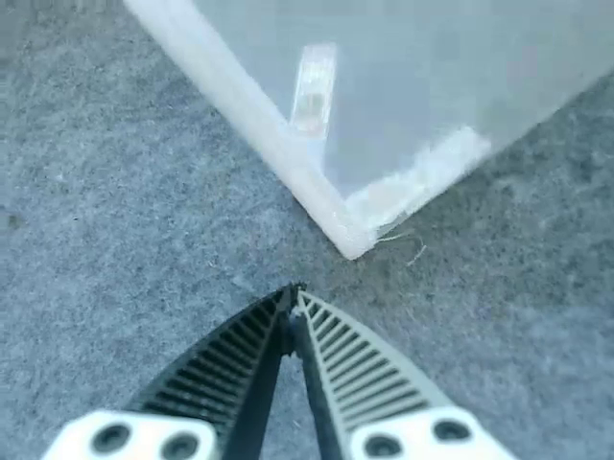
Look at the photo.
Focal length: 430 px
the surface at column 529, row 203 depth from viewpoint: 15 cm
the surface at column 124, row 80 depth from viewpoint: 22 cm
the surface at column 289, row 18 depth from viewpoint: 20 cm
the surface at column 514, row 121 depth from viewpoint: 16 cm
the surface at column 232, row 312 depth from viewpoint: 17 cm
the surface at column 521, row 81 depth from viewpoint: 16 cm
